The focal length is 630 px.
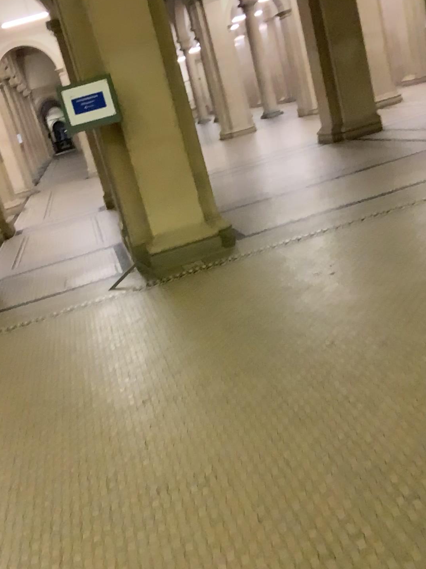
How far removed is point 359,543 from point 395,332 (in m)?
1.54

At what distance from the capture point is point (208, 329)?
409 cm

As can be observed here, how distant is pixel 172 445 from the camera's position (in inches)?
111

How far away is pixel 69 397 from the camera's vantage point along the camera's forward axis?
360 centimetres

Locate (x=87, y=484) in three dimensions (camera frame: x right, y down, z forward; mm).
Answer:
(-534, 843, 2688)

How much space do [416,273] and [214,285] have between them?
1.56 m

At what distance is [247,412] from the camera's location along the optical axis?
2935mm

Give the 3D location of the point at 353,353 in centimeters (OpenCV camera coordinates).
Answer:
(72, 35, 323)

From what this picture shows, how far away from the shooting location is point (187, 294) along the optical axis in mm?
4922

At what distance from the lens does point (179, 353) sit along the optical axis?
12.6ft

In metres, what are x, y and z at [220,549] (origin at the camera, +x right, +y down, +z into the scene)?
(0.02, 0.87, 2.11)

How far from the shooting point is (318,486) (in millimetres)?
2297

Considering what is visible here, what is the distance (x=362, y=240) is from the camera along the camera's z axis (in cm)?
501

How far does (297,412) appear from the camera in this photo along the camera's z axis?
282 cm

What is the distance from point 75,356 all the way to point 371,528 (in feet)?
8.63

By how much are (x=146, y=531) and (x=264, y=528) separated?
0.44 metres
